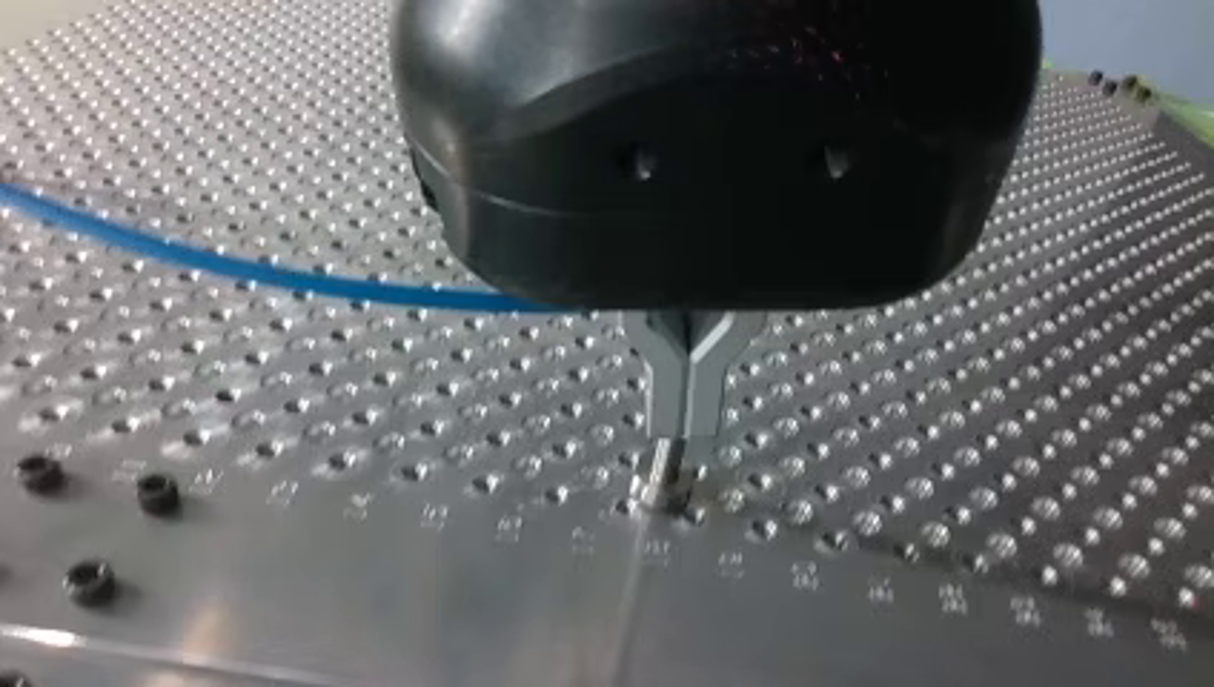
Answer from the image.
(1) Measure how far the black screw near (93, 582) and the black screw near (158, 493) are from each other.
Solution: roughly 2.7 centimeters
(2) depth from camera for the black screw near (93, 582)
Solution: roughly 19.7 centimeters
